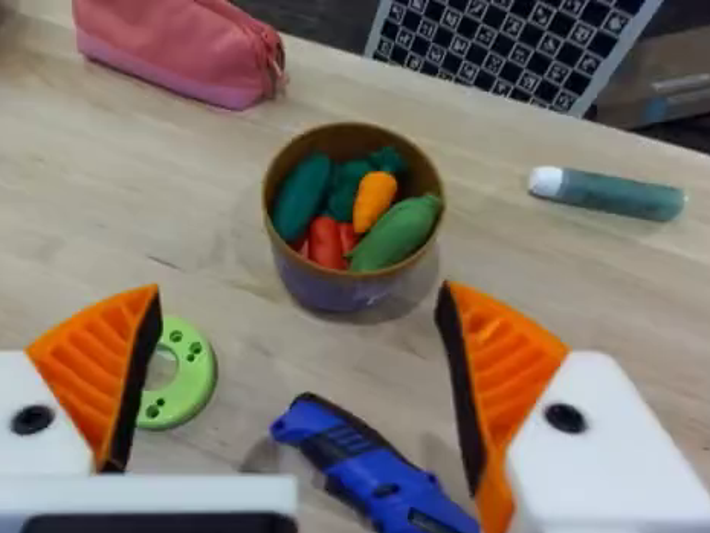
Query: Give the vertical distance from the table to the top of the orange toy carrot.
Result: Around 9.4 cm.
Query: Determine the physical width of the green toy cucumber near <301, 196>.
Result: Around 3.3 cm.
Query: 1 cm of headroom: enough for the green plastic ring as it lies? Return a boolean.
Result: False
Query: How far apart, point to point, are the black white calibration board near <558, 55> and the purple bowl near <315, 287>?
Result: Around 126.4 cm.
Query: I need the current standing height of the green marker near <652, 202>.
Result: Around 2.7 cm.
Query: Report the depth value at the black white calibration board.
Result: Around 136.9 cm.
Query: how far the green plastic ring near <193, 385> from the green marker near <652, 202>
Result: Around 44.4 cm.
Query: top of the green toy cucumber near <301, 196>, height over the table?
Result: Around 8.3 cm.
